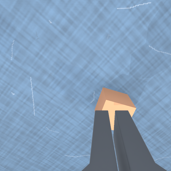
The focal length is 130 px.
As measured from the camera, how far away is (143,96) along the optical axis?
0.422 ft

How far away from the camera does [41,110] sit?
0.14 metres

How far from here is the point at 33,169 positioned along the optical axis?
0.17 metres

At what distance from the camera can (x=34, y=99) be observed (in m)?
0.13

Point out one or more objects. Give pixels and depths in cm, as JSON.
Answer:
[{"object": "block", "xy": [114, 103], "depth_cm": 10.3}]

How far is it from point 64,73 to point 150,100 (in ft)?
0.30

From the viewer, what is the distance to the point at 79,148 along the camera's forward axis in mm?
156

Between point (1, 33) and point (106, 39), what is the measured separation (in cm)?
8.6

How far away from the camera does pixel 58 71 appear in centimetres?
12.2

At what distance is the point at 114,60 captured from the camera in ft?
0.38

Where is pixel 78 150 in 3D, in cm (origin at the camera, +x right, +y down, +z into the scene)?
(-0.8, 7.7, 15.7)

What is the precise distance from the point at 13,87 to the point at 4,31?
50mm

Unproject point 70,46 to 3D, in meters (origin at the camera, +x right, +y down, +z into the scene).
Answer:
(-0.013, -0.033, 0.114)

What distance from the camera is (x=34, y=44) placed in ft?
0.38
